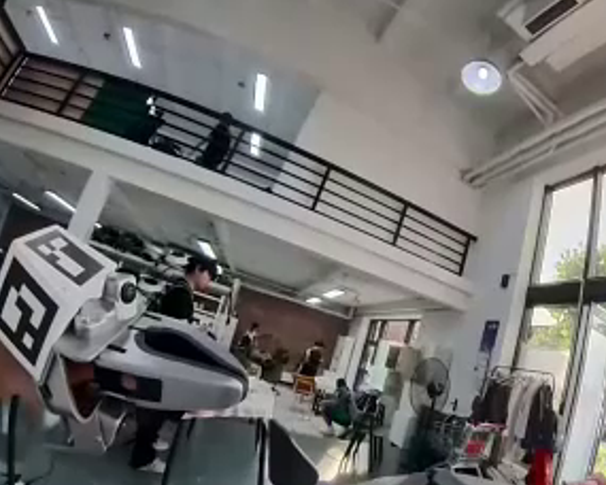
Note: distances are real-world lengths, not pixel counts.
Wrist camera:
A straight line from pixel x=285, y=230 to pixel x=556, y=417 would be 3.95 meters long.
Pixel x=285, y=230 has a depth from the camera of 4.47 meters.
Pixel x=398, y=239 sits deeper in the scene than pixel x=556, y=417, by 2.75 meters.
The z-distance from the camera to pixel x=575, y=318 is 2.75 meters.
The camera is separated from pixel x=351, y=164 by 5.06 meters.
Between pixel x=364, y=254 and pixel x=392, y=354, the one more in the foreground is pixel x=364, y=254.
